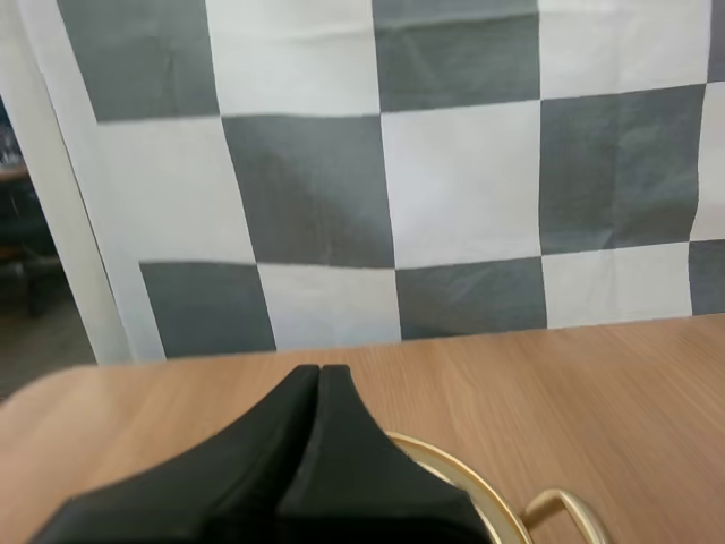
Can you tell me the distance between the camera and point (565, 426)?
0.34 m

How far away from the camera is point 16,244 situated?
2285mm

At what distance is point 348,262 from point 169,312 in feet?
0.76

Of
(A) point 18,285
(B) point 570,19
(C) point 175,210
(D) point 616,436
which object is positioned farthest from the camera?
(A) point 18,285

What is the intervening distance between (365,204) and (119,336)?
13.80 inches

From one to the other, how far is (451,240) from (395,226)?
0.06m

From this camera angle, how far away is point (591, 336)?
44.9cm

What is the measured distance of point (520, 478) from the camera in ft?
0.98

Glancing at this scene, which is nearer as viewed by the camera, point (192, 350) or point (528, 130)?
point (528, 130)

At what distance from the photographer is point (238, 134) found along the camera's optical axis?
43.8cm

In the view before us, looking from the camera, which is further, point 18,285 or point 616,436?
point 18,285

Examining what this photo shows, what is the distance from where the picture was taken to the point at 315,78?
1.404 ft

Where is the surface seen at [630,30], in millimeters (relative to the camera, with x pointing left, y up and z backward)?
(-244, 227, -410)

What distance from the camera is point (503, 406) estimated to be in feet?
1.21

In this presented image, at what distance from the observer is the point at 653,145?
1.419 ft

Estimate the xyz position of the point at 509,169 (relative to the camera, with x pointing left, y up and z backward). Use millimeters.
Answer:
(-140, 103, -444)

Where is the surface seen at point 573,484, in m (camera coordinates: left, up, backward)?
(-0.135, -0.142, -0.290)

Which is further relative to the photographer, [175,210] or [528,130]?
[175,210]

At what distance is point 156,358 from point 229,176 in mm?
261

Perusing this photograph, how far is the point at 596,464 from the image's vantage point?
0.993ft

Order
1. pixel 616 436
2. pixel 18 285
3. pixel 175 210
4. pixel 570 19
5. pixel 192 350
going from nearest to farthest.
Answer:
pixel 616 436 < pixel 570 19 < pixel 175 210 < pixel 192 350 < pixel 18 285

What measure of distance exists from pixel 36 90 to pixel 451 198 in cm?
44.3

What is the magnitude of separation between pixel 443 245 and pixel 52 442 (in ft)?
1.29
